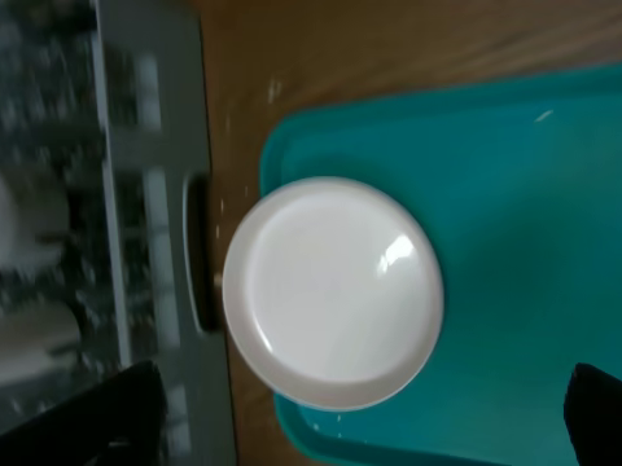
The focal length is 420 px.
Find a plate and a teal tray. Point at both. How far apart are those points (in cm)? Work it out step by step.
Plate: pixel (333, 290), depth ≈ 35.8 cm
Teal tray: pixel (583, 180), depth ≈ 29.0 cm
Offset across the image ≈ 19.7 cm
Depth offset = 35.8 - 29.0 = 6.8 cm
Distance = sqrt(offset across the image^2 + depth offset^2) = sqrt(19.7^2 + 6.8^2) = 20.8 cm
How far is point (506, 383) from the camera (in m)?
0.317
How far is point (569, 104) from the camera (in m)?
0.290
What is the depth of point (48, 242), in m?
0.406
